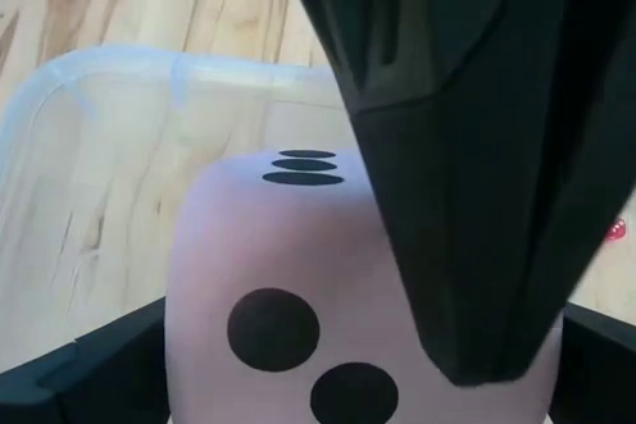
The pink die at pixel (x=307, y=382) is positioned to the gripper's left.
